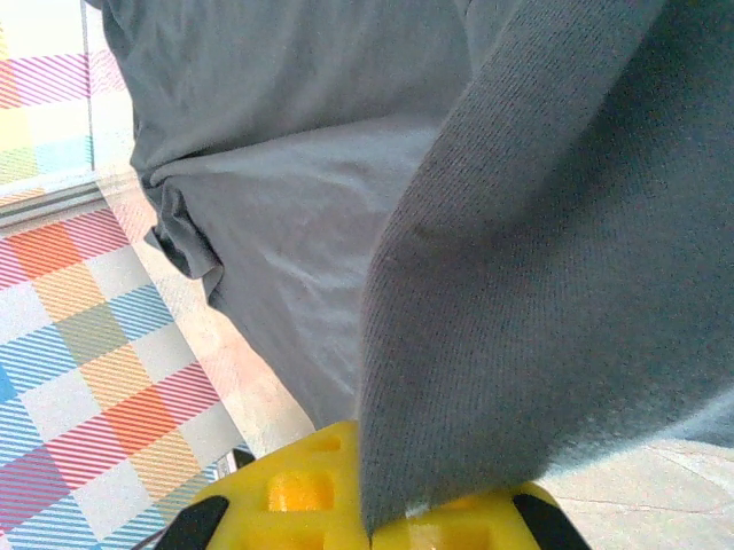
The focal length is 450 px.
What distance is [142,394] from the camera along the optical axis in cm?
77.2

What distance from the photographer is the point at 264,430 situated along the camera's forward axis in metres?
0.66

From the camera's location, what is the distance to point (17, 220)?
0.76 m

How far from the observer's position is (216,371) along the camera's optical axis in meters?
0.72

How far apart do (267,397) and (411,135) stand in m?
0.45

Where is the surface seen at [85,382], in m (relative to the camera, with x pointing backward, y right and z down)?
(-0.740, -0.473, 0.180)

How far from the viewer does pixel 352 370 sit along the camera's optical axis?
0.39 m

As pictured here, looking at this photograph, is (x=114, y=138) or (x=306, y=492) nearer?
(x=306, y=492)

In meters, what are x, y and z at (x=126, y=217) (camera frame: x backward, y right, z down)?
(-0.736, -0.400, -0.094)

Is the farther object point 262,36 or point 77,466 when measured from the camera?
point 77,466

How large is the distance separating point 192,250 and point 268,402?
22.2 cm

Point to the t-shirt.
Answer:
[539, 287]

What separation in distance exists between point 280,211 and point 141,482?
2.022 ft

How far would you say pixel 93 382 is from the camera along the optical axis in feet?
2.44

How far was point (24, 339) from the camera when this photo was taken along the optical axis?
0.72 meters

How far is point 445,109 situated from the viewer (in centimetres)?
21.2

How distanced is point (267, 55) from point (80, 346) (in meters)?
0.68

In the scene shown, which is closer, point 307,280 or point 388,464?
point 388,464
